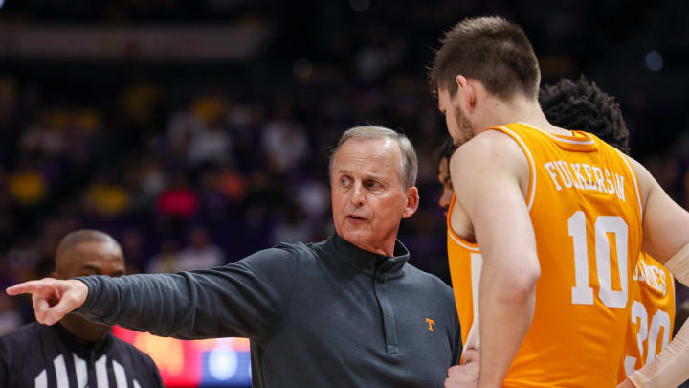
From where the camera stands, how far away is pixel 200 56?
34125 millimetres

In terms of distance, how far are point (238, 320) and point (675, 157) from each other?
55.7 ft

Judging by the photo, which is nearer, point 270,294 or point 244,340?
point 270,294

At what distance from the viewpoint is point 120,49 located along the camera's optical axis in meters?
34.5

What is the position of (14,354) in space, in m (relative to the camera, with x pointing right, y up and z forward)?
(-1.72, -0.84, 8.16)

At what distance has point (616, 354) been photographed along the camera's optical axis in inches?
219

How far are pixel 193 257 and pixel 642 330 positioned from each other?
51.3 feet

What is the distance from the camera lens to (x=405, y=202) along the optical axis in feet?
24.3

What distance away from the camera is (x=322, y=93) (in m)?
30.5

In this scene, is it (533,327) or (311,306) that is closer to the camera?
(533,327)

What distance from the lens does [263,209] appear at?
2306 centimetres

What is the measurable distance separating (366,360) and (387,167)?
44.6 inches

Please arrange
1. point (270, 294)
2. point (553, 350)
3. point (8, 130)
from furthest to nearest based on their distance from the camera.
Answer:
point (8, 130), point (270, 294), point (553, 350)

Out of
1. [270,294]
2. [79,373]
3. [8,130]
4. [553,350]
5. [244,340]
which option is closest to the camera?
[553,350]

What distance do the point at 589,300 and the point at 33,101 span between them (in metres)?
28.4

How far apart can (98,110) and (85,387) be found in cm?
2662

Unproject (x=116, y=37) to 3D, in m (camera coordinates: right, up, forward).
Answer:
(-5.05, 3.45, 34.50)

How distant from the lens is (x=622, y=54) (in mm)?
30328

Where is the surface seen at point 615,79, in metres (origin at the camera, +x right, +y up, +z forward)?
(4.98, 2.11, 28.67)

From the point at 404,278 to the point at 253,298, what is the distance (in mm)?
1228

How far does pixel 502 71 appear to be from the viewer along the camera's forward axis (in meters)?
5.67

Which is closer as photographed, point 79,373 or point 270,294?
point 270,294

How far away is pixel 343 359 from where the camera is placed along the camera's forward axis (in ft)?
21.0
